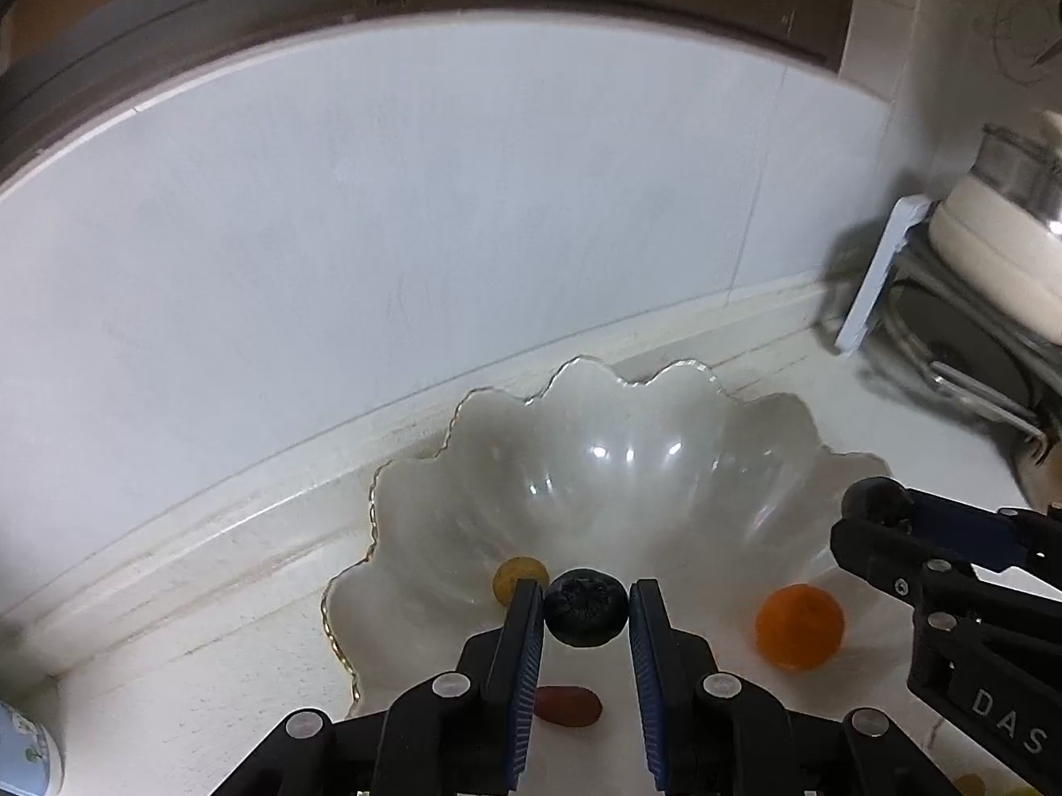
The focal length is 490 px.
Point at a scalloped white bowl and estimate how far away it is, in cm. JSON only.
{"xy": [677, 482], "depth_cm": 27.9}
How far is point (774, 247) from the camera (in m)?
0.347
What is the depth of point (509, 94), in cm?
16.2
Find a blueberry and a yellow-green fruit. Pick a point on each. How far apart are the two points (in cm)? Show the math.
Blueberry: at (584, 608), depth ~ 11.7 cm
Yellow-green fruit: at (526, 565), depth ~ 23.3 cm
Offset across the image ~ 3.1 cm
Depth offset = 23.3 - 11.7 = 11.6 cm
Distance = sqrt(offset across the image**2 + depth offset**2) = sqrt(3.1**2 + 11.6**2) = 12.0 cm
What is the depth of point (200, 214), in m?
0.121
